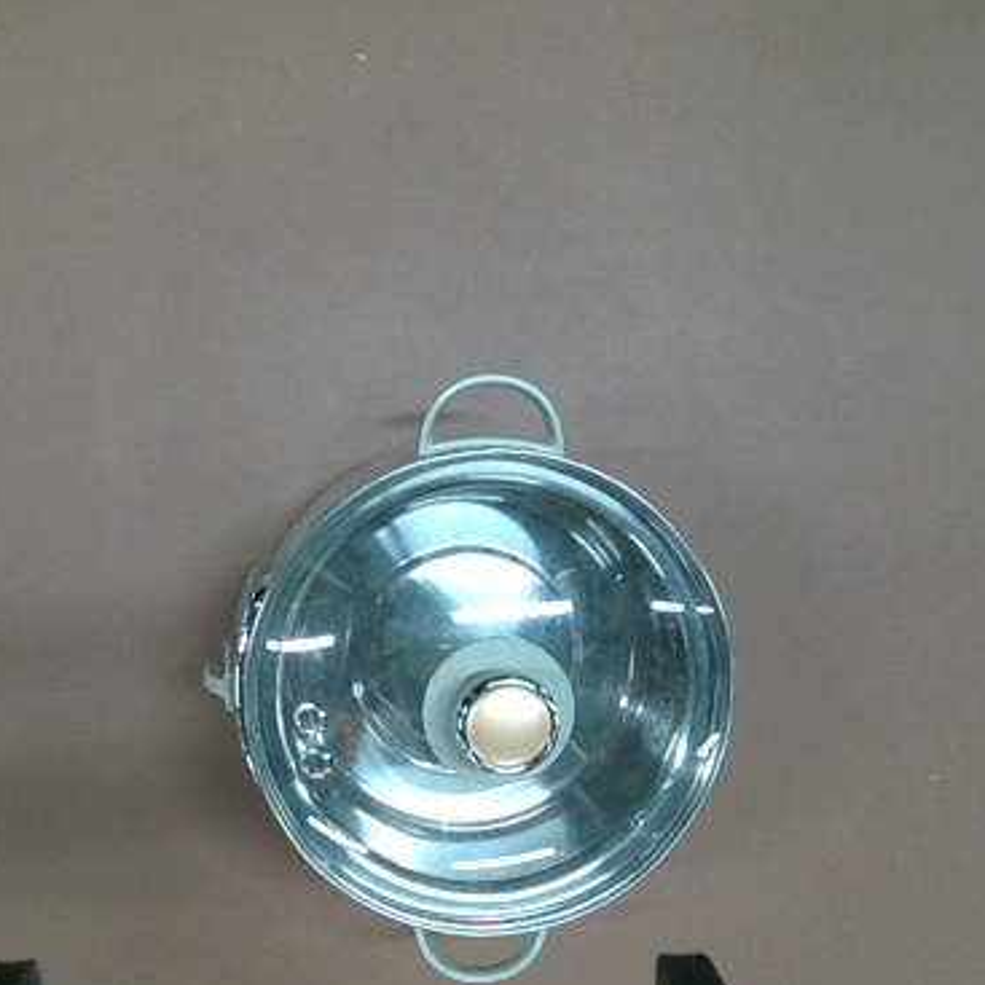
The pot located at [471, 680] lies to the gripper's right.
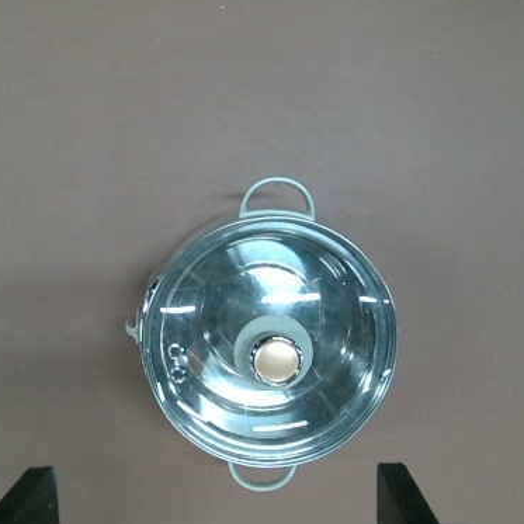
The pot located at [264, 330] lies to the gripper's right.
